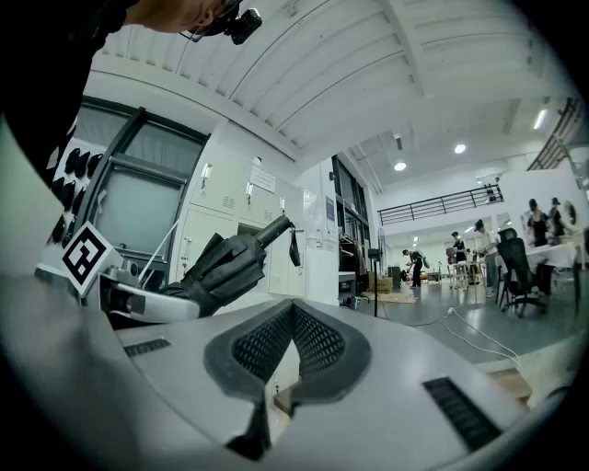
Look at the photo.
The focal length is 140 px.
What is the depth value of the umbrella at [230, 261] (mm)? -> Roughly 186 millimeters
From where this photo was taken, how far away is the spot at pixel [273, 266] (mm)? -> Roughly 906 millimeters
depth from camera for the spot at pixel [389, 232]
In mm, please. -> Roughly 4970 millimeters
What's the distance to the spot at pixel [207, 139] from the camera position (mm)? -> Roughly 1396 millimeters
